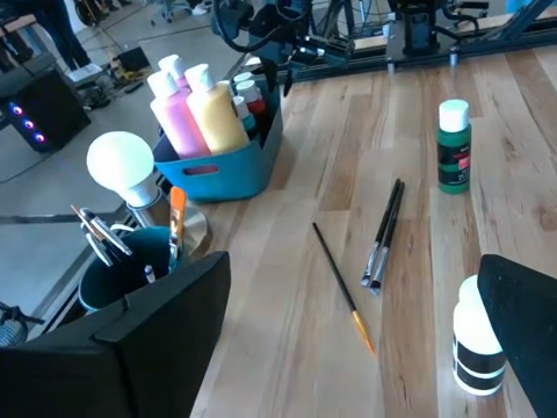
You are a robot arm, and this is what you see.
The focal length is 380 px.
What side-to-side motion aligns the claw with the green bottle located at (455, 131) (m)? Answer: right by 0.12 m
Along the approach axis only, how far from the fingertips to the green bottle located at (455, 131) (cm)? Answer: 27 cm
